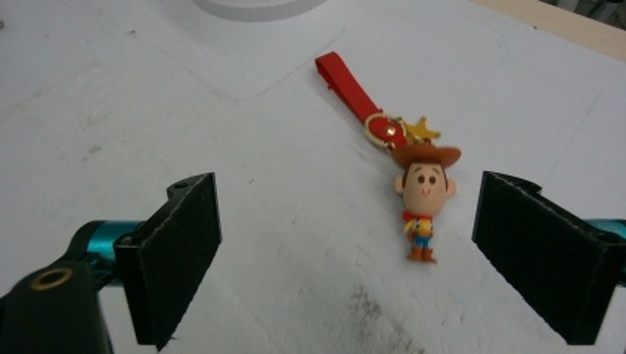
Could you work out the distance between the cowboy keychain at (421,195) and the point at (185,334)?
About 6.0 in.

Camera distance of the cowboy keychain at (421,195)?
About 7.4 in.

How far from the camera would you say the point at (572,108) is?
About 9.5 in.

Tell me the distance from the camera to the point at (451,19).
About 11.8 in.

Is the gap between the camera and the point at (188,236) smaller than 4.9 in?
Yes.

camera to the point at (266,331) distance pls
About 6.8 in.

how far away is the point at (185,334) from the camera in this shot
About 6.8 in.

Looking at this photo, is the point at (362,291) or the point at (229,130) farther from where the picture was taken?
The point at (229,130).

